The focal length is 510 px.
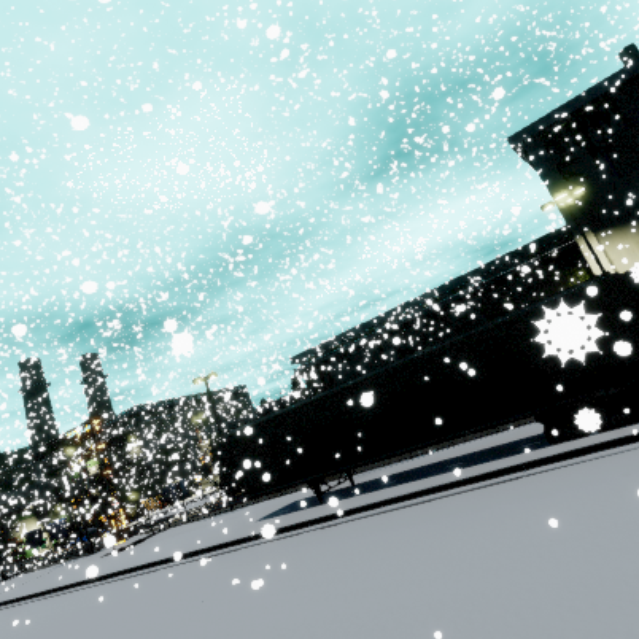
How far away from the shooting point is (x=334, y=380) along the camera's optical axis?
5406cm

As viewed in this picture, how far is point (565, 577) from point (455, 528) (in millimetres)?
4145

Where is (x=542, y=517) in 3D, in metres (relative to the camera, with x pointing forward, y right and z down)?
(9.62, 3.97, 3.49)

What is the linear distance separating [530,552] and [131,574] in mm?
17456

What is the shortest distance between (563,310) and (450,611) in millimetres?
6891

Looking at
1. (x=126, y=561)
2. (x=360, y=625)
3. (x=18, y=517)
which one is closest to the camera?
(x=360, y=625)

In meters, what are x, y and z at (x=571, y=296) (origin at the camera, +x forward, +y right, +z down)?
(13.95, 6.72, -0.68)

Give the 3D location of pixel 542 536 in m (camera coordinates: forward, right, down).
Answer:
(8.67, 3.57, 3.44)

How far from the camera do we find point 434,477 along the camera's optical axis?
637 inches

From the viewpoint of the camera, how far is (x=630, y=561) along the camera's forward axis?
6.71 m

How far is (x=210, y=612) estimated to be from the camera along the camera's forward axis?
1127 cm

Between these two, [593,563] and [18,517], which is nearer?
[593,563]

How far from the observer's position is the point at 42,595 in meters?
24.0

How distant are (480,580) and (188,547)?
15.9m

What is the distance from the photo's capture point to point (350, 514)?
16073 mm

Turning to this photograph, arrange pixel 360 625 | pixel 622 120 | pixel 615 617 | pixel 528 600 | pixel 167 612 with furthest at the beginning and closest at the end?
pixel 622 120 > pixel 167 612 > pixel 360 625 > pixel 528 600 > pixel 615 617

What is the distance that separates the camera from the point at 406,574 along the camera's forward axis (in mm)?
9195

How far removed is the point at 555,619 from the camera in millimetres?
5987

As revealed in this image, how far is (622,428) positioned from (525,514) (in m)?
4.99

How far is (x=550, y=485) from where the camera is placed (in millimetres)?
11566

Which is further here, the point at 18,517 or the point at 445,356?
the point at 18,517

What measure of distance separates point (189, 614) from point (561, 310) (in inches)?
499

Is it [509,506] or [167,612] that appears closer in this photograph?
[509,506]
